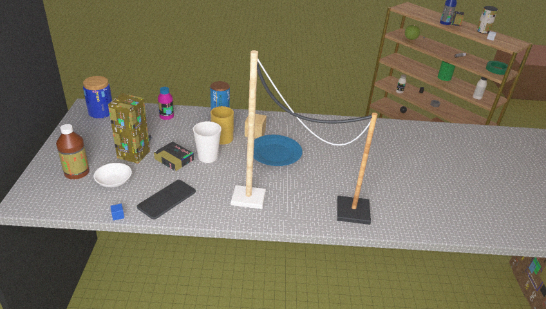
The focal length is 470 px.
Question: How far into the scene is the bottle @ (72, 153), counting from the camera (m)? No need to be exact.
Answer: approximately 1.3 meters

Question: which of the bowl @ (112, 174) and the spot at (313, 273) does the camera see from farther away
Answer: the spot at (313, 273)

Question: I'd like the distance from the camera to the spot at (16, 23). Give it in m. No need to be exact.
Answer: approximately 1.3 meters

